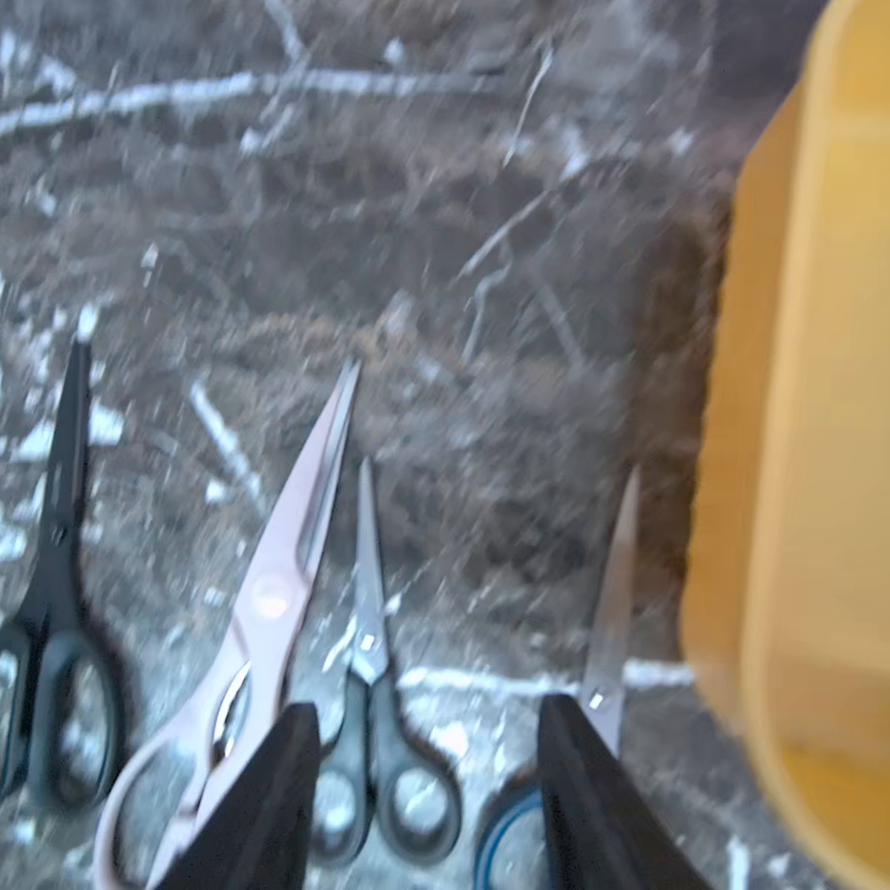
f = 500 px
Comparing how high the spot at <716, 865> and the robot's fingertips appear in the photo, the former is lower.
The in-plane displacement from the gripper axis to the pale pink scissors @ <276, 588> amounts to 2.2 in to the left and 1.6 in down.
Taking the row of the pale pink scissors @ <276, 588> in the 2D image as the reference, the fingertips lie below it.
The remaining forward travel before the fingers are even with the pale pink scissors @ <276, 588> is 3.3 in.
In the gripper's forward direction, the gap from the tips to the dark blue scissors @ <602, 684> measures 2.6 in.
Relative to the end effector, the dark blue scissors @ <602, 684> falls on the right.
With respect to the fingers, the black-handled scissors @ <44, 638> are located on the left.
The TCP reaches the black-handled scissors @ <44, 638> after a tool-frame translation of 6.0 in to the left, 2.5 in down and 3.2 in forward.
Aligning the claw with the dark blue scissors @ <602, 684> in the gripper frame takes 2.6 in to the right and 2.7 in down.
